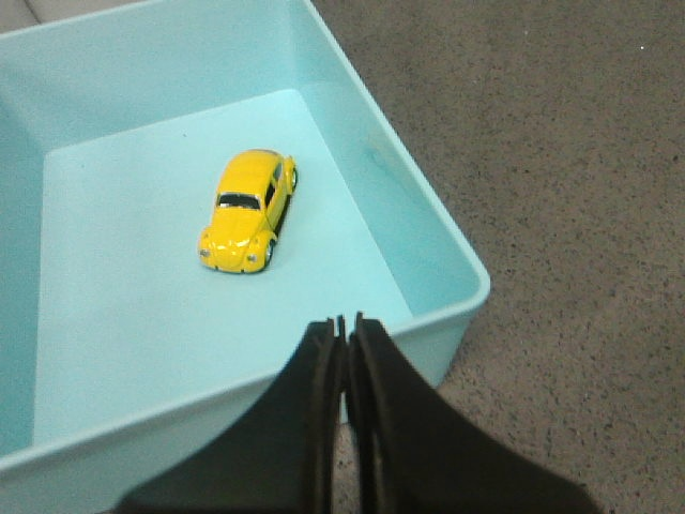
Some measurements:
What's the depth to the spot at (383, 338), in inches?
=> About 4.3 inches from the camera.
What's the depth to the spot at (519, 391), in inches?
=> About 11.3 inches from the camera.
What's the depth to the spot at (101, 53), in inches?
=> About 15.5 inches from the camera.
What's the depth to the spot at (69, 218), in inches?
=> About 15.3 inches from the camera.
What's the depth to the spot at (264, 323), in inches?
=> About 12.7 inches from the camera.
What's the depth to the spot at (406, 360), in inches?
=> About 3.9 inches from the camera.
